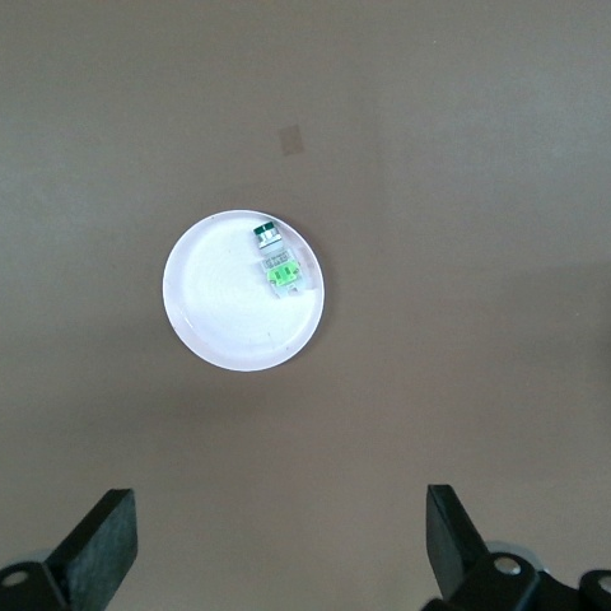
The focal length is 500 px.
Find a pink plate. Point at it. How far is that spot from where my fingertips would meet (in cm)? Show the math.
Where the fingertips would meet: at (284, 497), depth ≈ 16.4 cm
Pink plate: at (204, 318), depth ≈ 58.3 cm
Forward = object depth − fingertip depth = 58.3 − 16.4 = 41.9 cm
Right of the fingertips ≈ -12.1 cm
Down from the fingertips ≈ -5.3 cm
Straight-line distance = √(forward² + right² + down²) = √(41.9² + (-12.1)² + (-5.3)²) = 43.9 cm
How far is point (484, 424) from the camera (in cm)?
59.2
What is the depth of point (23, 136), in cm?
55.6
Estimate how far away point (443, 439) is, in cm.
59.8
